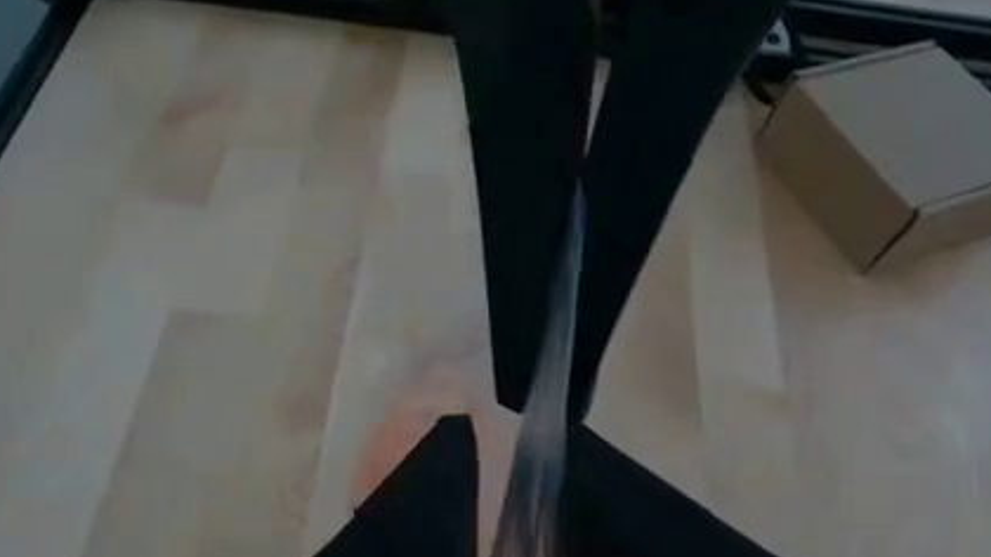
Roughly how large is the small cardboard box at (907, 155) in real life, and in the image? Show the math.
Physical size: about 12.5 cm
Edges: (828, 66), (980, 237)
Size in the image = sqrt((980 - 828)^2 + (237 - 66)^2) = 229 px
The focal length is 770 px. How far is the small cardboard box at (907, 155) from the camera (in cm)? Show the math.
Depth = focal length * physical size / size in the image = 770 * 12.5 / 229 = 42.0 cm
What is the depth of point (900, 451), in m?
0.356
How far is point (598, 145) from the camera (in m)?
0.087
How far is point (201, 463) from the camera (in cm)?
32.9
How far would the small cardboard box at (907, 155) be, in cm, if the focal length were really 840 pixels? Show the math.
Depth = focal length * physical size / size in the image = 840 * 12.5 / 229 = 45.9 cm
